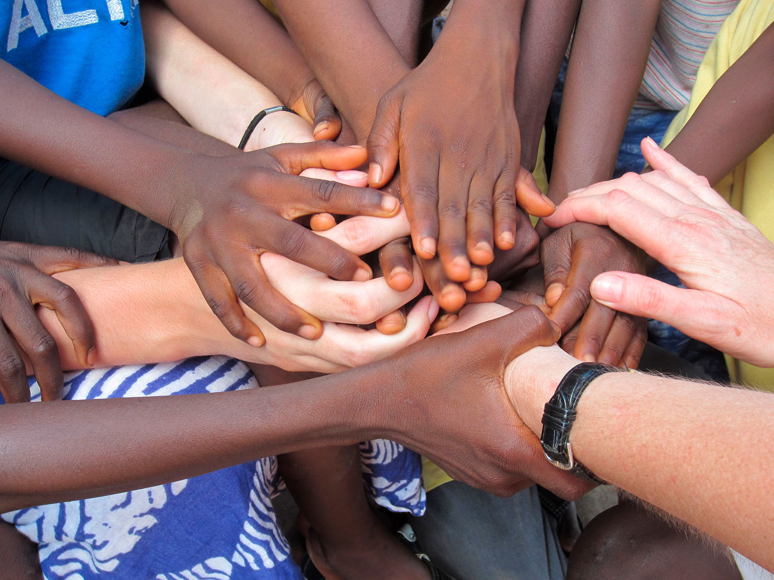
Prompt: Compared to 2 inches, is the black wristwatch wider?
Response: No

Prompt: How long is the black wristwatch please? Use inches. Use a full sentence.
Response: The longest visible dimension of the black wristwatch is 2.3 inches.

Prompt: What's the range from the camera to the black wristwatch? Use inches. Use a full sentence.
Response: The camera is separated from the black wristwatch by 15.6 inches.

